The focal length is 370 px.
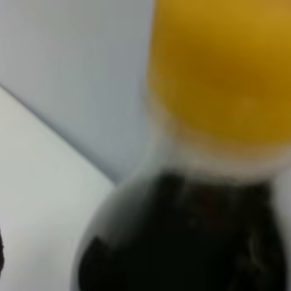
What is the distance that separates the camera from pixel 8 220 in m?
0.312

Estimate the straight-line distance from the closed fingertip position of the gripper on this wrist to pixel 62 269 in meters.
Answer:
0.188

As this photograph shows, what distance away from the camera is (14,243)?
297mm

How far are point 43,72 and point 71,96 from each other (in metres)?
0.045

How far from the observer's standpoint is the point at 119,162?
0.343m

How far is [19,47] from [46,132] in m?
0.091

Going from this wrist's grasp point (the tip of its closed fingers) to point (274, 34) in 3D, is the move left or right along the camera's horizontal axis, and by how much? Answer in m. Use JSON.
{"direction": "right", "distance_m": 0.059}

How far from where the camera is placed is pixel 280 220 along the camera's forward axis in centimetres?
24.6

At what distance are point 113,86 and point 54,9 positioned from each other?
8.3 cm

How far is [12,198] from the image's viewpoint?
0.329 m

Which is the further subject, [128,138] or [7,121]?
[7,121]

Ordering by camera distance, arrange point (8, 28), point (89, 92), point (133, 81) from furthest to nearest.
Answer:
point (8, 28) → point (89, 92) → point (133, 81)

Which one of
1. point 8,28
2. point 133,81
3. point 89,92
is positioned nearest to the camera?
point 133,81

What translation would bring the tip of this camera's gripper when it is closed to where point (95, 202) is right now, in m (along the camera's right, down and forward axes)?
(-0.048, 0.021, 0.213)

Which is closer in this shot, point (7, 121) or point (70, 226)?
point (70, 226)

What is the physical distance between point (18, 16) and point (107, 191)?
0.611 feet

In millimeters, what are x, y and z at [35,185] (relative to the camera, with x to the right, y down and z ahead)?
(-102, 37, 343)

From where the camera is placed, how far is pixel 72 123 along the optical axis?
370 millimetres

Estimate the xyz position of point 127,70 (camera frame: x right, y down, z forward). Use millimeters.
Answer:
(-13, -55, 272)

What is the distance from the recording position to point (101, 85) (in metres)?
0.305

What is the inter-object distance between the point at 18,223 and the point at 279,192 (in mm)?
208

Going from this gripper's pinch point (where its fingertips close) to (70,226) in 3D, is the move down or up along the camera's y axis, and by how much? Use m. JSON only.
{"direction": "down", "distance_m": 0.038}

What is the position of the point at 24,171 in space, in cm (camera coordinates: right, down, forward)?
(-11.6, 2.5, 35.4)

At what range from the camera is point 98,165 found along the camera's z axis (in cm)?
36.7

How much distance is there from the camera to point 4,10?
14.46 inches

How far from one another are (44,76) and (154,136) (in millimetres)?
150

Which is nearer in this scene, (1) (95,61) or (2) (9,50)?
(1) (95,61)
